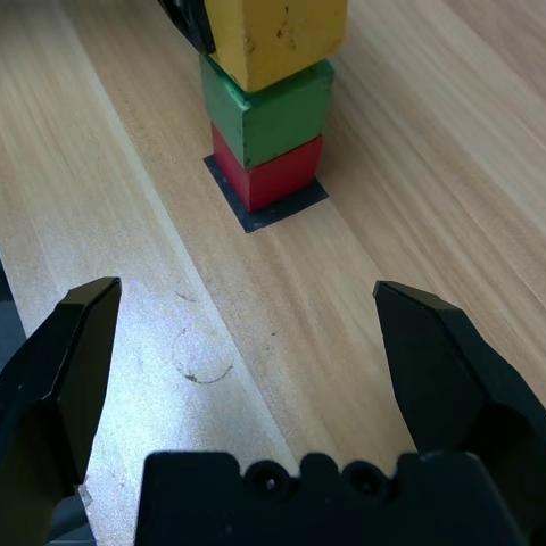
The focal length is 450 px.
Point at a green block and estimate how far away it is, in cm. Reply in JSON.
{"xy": [263, 124], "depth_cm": 18.3}
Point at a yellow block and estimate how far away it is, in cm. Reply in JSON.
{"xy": [267, 40], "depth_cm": 14.3}
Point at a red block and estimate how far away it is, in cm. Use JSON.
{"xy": [259, 187], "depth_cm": 22.2}
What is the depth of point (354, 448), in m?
0.19
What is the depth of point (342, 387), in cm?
20.3
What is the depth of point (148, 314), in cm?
22.3
